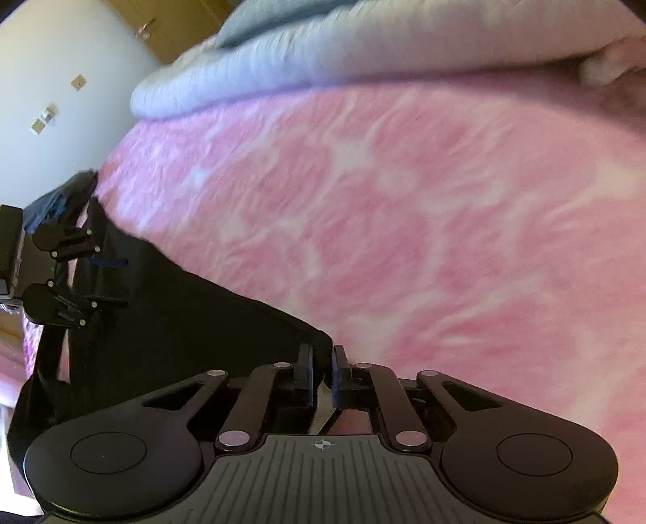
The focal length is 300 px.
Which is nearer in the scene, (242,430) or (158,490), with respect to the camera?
(158,490)

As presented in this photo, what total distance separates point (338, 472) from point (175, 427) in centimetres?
3.6

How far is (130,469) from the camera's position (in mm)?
39

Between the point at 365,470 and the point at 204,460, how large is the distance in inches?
1.22

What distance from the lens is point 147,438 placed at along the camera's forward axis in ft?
0.162

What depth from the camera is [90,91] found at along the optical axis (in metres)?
1.216

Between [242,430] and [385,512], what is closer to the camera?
[385,512]

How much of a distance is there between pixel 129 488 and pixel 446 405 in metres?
0.074

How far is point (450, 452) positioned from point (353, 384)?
0.051 m

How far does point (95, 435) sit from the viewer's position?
0.045 meters

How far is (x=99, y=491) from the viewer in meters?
0.032

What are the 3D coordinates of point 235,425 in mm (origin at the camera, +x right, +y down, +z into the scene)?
(-18, 33, 61)

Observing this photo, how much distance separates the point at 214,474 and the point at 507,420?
6.4 cm

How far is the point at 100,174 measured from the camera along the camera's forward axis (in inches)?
32.49

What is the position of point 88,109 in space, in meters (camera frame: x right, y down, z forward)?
(-1.447, -1.094, 1.268)

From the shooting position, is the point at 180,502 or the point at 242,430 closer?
the point at 180,502

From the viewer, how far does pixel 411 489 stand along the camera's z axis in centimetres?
4.0

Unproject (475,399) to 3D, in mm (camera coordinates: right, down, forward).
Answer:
(45, 34, 71)

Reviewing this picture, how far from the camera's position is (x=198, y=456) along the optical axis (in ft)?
0.157

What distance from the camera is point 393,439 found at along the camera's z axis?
0.180 feet
